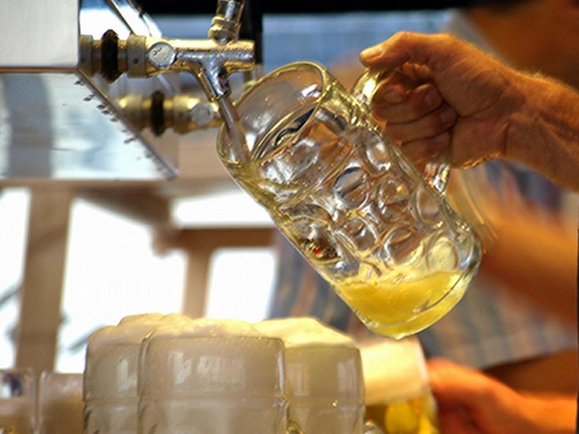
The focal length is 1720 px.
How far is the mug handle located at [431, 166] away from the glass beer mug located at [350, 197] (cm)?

About 14.5 cm

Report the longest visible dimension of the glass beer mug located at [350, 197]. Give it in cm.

About 18.7 cm

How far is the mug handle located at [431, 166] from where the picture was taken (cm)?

About 121.2 cm

